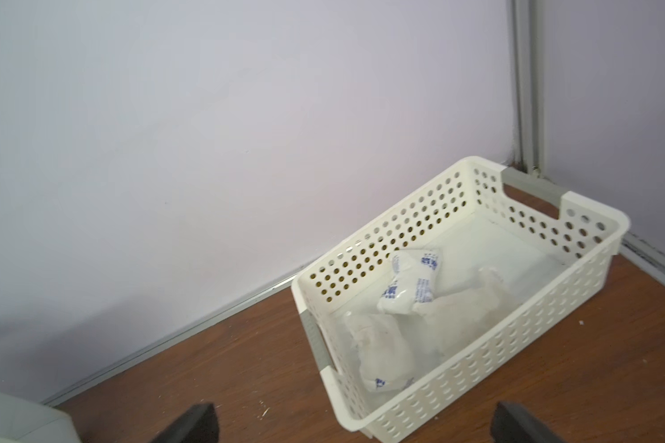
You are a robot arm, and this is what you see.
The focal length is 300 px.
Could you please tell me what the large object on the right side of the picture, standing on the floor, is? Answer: A plastic basket with holes
How much more must the gripper move forward for its fingers to be level with the basket at (471, 366)? (Unit: centimeters) Answer: Around 13.1 centimeters forward.
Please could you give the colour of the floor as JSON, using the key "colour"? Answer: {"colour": "brown"}
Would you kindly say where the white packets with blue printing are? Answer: Inside the basket
How much does the wrist need to advance for the fingertips to be even with the ice pack at (408, 283)? (Unit: centimeters) Answer: Approximately 25.2 centimeters.
how much to nudge the hand left or right for the ice pack at (408, 283)
(Unit: centimeters) Answer: 8.0 centimeters to the right, roughly.
